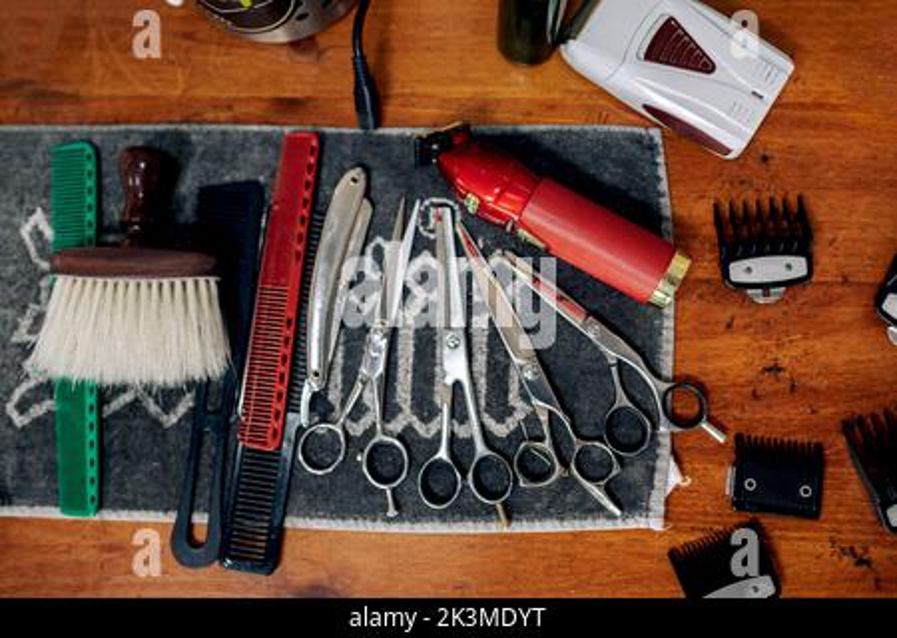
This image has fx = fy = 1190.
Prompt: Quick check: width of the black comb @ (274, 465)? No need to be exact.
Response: 3cm

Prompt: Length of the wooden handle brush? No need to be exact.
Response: 12cm

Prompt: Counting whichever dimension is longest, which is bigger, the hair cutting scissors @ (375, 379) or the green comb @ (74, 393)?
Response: the green comb

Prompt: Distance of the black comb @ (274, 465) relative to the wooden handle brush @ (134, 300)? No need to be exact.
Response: 11cm

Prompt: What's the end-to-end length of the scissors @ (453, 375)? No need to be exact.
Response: 17cm

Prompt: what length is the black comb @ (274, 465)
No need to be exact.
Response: 22cm

